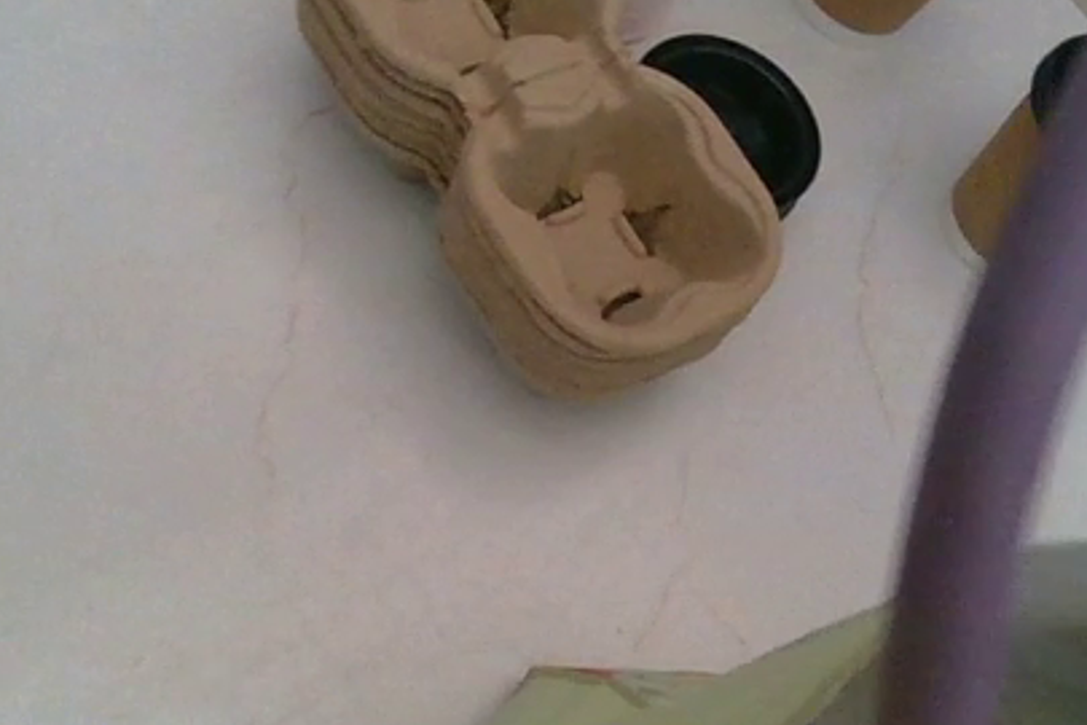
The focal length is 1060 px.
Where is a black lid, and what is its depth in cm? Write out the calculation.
Position in the image: (755, 98)
Endpoints: (686, 36), (814, 177)
Apparent size = √((814 − 686)² + (177 − 36)²) = 190 px
Real size ≈ 8.4 cm
Distance = focal length × real size / apparent size = 1060 × 8.4 / 190 = 46.9 cm
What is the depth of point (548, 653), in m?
0.386
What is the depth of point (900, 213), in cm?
51.8
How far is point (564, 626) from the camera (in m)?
0.392
